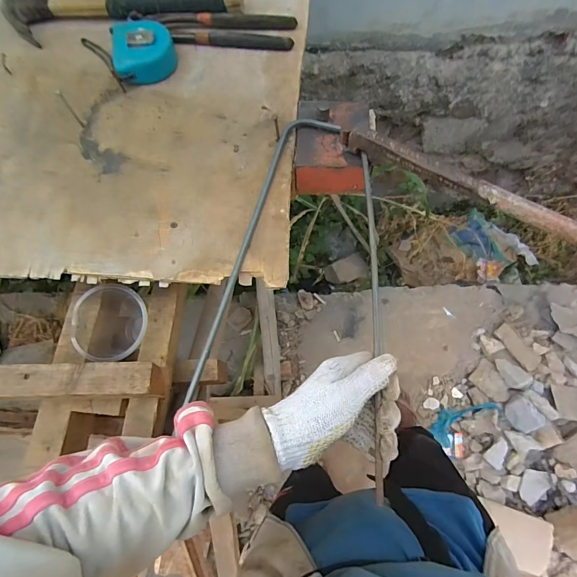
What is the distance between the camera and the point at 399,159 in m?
0.403

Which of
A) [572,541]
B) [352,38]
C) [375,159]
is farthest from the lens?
[352,38]

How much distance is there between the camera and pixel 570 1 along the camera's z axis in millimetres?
1164

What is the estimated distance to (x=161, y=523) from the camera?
0.288 m

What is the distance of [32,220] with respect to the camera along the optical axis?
0.428 meters

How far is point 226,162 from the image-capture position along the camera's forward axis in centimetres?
44.8

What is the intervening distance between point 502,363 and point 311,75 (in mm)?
1221

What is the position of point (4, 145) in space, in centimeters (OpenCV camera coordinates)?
(-35.6, -17.9, 46.3)

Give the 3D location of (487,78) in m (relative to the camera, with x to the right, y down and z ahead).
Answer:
(0.728, -0.768, 1.348)

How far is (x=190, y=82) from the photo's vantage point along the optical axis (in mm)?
496

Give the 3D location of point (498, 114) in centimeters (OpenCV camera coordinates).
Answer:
(82.3, -68.0, 144.4)

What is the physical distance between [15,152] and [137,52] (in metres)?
0.199

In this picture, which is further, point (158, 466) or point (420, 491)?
point (420, 491)

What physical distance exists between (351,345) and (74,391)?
1.065m

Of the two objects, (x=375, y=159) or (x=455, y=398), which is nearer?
(x=375, y=159)

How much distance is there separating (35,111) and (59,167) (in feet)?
0.335

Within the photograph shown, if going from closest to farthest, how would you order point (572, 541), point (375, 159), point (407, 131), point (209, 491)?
point (209, 491) < point (375, 159) < point (572, 541) < point (407, 131)

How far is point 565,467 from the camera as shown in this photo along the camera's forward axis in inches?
45.43

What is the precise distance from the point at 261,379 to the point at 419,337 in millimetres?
592

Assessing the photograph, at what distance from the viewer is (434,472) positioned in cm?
74.6

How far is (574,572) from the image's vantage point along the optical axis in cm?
104.2

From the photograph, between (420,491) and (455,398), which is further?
(455,398)

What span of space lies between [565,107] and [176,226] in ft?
5.501
